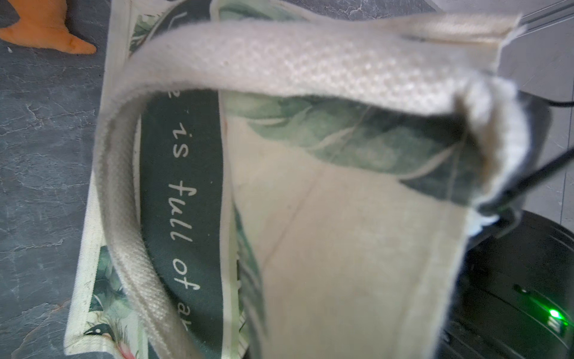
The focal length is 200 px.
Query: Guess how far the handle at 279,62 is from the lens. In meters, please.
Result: Depth: 0.051 m.
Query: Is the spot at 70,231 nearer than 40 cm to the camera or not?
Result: Yes.
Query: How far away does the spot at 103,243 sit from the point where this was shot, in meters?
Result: Approximately 0.227 m.
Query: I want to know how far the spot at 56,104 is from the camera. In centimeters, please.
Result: It's about 20.7 cm away.
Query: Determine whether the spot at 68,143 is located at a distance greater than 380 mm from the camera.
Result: No.
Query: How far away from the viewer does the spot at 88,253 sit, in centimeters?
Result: 22.3 cm from the camera.
